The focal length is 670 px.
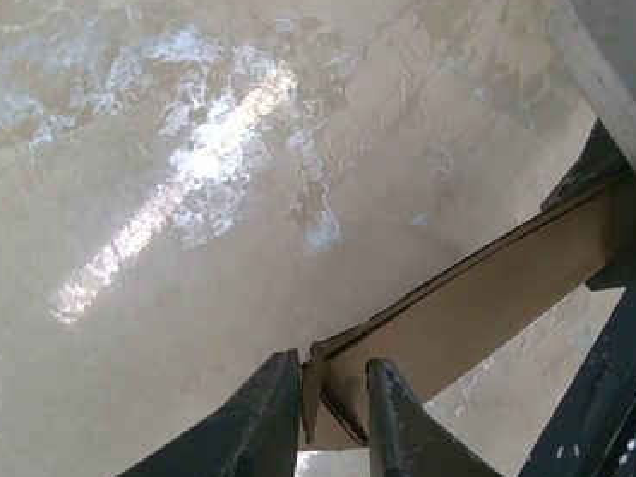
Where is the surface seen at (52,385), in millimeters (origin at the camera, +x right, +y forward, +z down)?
(-100, 259, 56)

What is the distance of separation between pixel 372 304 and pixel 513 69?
146mm

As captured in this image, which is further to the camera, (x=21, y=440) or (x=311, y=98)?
(x=311, y=98)

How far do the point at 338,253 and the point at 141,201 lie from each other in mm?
86

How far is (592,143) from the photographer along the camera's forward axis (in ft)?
0.576

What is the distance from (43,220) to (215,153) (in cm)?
7.3

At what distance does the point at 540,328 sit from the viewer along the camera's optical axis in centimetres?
31.6

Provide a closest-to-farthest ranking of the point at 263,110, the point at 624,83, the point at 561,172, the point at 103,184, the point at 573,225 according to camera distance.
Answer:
the point at 624,83
the point at 573,225
the point at 103,184
the point at 263,110
the point at 561,172

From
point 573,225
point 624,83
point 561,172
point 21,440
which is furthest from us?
point 561,172

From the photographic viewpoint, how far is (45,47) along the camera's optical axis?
0.283 metres

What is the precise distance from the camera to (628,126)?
7.3 cm

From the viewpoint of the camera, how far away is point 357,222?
30.3 cm

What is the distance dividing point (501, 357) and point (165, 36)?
0.209 m

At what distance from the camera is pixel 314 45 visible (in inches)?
12.36

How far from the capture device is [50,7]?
0.287 m

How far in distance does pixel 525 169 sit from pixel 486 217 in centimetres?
3.5

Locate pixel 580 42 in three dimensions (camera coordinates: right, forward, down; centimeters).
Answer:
(3.0, 7.4, -2.2)

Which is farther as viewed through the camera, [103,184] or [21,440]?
[103,184]

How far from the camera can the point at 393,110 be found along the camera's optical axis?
12.51 inches

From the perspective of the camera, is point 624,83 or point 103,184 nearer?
point 624,83

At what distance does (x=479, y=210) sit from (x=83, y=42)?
0.626ft

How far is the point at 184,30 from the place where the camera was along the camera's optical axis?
0.982ft

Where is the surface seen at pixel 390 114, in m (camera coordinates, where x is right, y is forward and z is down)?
(0.034, 0.317, -0.059)
